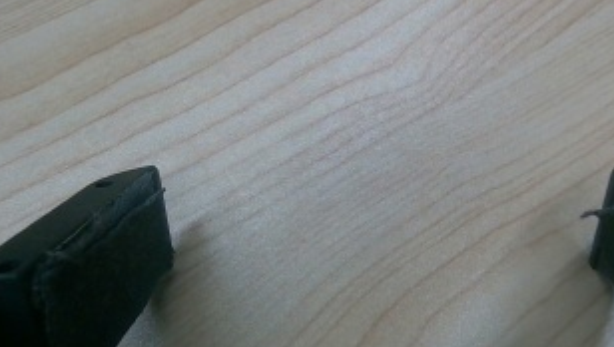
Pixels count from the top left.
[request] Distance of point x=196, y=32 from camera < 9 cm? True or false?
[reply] false
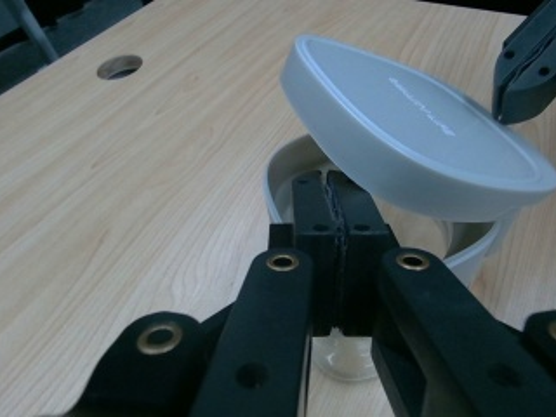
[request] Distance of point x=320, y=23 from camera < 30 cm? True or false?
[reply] false
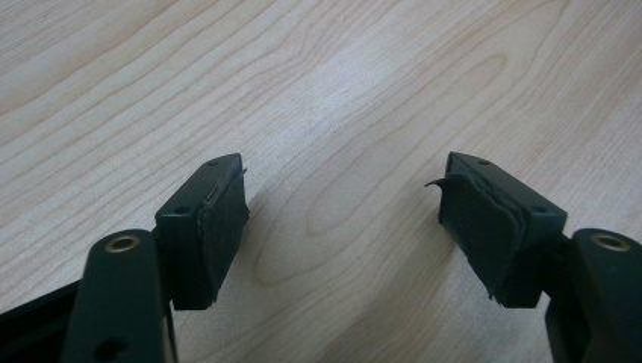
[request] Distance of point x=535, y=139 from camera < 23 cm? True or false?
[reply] true
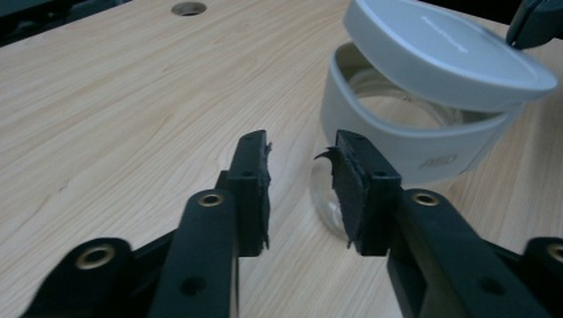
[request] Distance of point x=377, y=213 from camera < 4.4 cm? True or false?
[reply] false
